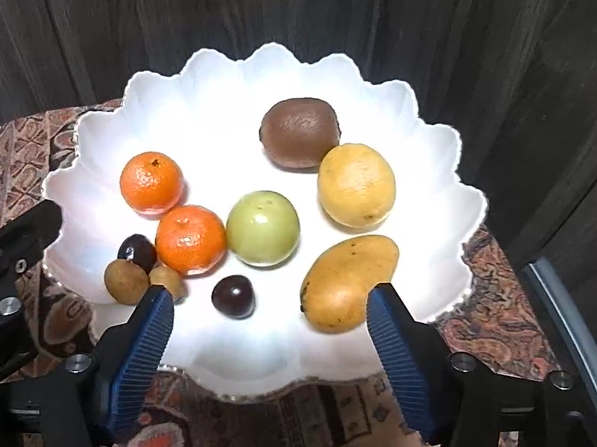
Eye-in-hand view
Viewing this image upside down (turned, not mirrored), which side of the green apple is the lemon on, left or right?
left
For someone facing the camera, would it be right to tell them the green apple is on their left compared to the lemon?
no
